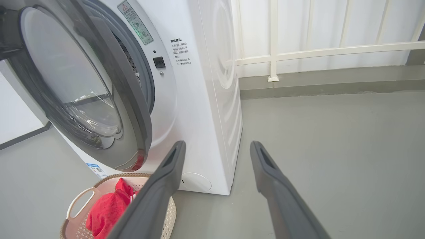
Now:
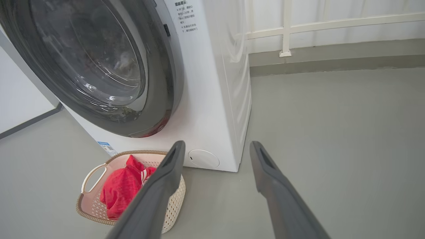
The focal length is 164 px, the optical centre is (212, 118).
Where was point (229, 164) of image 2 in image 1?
[221, 187]
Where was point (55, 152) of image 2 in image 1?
[41, 173]
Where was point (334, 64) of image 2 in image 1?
[318, 88]
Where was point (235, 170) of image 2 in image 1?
[227, 193]
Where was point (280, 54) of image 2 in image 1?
[268, 79]
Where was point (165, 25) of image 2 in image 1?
[160, 57]
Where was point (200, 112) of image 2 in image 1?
[192, 135]
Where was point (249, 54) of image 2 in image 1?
[240, 78]
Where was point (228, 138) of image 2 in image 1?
[219, 161]
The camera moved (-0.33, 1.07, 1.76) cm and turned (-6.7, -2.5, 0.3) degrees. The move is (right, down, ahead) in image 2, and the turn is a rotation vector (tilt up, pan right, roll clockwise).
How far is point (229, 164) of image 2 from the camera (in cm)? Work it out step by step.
In image 1: (221, 187)
Lens distortion: small
With the camera's turn undone = (221, 187) rotated by (6.7, 2.5, -0.3) degrees = (228, 166)
Parallax in y = 166 - 164 = 2 px, too small to triangulate
Estimated depth ~ 47.7 cm
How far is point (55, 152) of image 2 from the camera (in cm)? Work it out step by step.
In image 1: (41, 173)
Lens distortion: too large to triangulate
Estimated depth ~ 86.5 cm
